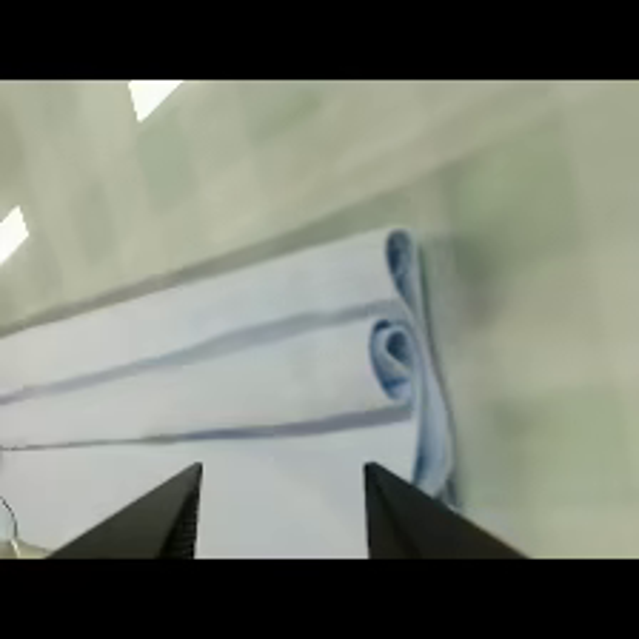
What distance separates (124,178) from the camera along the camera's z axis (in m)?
0.34

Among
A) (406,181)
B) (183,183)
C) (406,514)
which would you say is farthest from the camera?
(183,183)

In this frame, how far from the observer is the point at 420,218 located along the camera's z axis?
22.1 cm

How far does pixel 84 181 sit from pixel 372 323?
0.691ft

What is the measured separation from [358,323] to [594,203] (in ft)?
0.31

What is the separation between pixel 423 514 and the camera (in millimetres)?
154

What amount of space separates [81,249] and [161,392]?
4.05 inches

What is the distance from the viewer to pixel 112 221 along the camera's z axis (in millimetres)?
358

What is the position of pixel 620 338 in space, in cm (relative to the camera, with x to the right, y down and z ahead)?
(9.6, -0.5, 18.4)

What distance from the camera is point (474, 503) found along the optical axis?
0.757ft

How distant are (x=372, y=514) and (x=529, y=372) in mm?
70

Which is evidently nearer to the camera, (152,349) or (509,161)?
(509,161)

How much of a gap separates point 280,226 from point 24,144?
0.750 ft

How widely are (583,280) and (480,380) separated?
4.8cm

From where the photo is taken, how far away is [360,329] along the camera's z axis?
0.25 m

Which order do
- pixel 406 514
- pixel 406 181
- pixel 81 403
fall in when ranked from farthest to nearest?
pixel 81 403 > pixel 406 181 > pixel 406 514

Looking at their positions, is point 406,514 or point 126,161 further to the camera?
point 126,161

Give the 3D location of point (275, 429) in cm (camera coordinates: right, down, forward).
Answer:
(-0.1, 3.4, 30.0)

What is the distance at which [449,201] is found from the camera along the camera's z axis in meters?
0.21

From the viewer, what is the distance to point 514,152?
0.19m

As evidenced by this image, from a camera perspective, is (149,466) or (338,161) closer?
(338,161)

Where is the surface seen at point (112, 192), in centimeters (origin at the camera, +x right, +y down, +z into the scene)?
(-8.9, -8.7, 35.2)

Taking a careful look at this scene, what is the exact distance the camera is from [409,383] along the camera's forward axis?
0.777 ft
